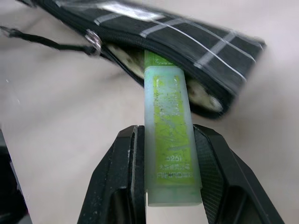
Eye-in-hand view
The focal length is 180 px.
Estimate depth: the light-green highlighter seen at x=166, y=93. Its depth is about 104mm.
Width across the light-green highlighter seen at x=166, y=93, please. The light-green highlighter seen at x=166, y=93: about 23mm.
